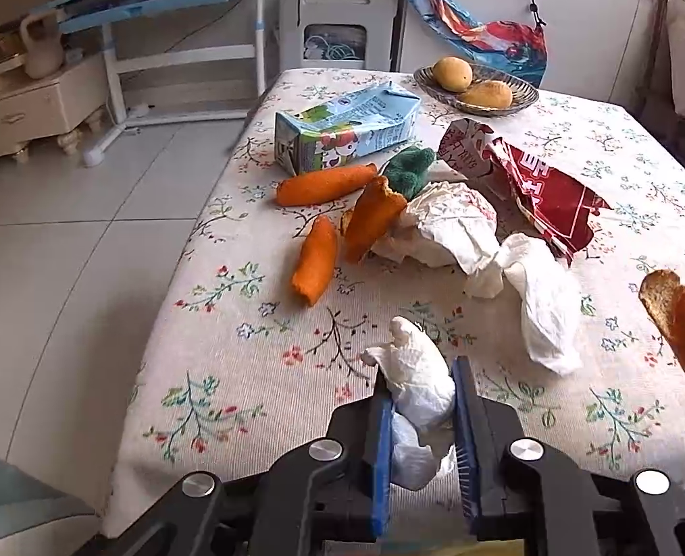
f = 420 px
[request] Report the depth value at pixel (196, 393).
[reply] ~183 mm
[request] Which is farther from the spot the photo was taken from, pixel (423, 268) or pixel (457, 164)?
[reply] Pixel (457, 164)
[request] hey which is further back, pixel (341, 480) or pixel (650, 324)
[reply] Pixel (650, 324)
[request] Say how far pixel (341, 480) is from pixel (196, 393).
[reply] ~127 mm
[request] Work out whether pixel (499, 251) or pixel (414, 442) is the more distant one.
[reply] Pixel (499, 251)
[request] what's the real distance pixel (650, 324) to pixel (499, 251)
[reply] ~115 mm
